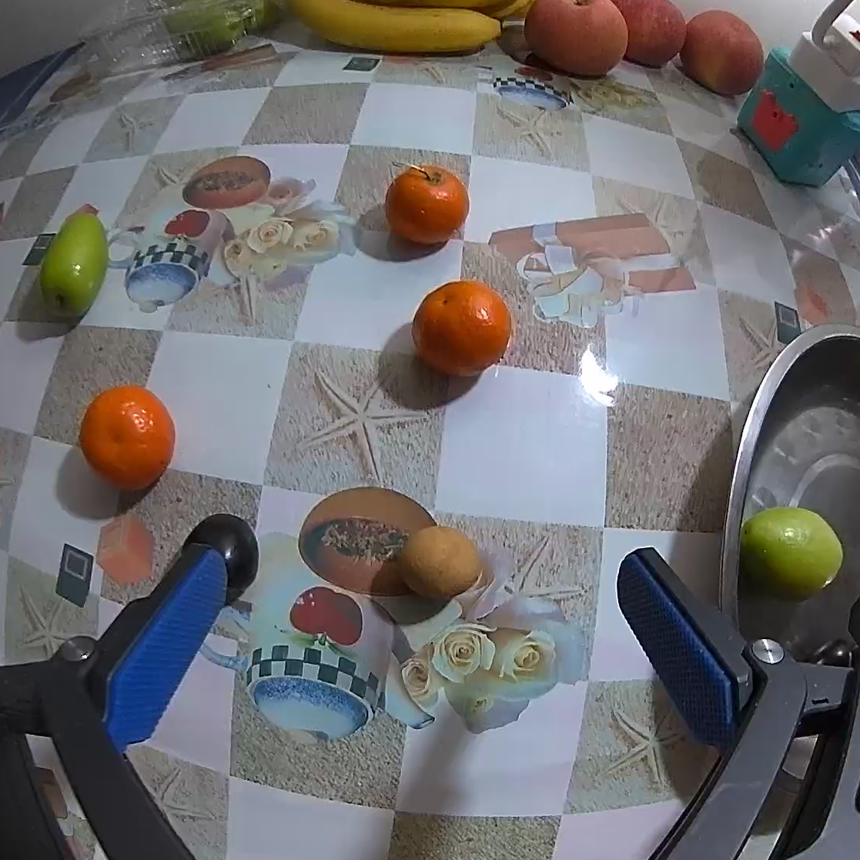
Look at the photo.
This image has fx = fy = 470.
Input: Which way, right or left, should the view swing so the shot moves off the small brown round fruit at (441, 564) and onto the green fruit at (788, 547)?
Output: right
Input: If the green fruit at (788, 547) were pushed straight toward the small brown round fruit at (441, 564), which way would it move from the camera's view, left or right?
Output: left
